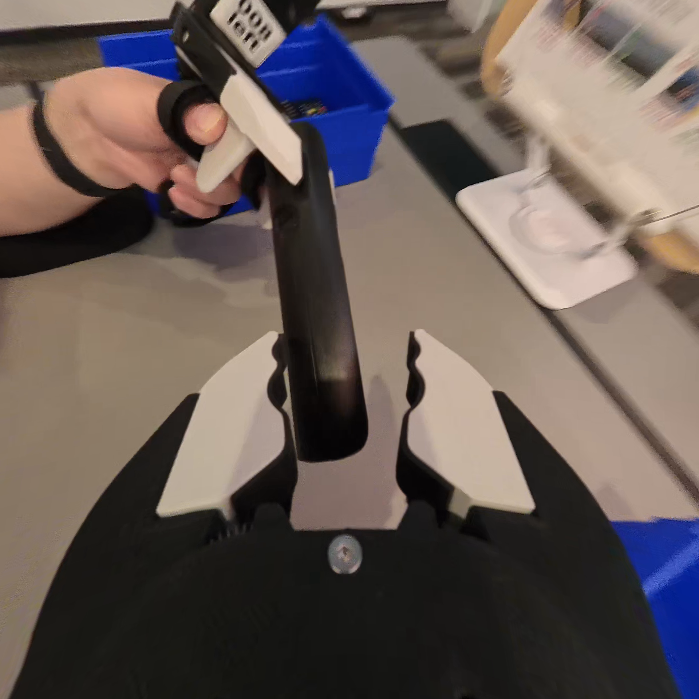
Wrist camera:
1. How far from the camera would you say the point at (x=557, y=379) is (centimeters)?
around 32.9cm
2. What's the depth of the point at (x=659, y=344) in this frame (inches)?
around 14.3in
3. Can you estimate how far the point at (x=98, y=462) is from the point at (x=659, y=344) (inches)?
around 24.3in
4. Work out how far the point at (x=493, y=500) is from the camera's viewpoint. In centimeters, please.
around 6.2cm
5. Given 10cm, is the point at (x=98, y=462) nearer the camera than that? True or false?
false
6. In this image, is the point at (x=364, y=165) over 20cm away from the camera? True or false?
true
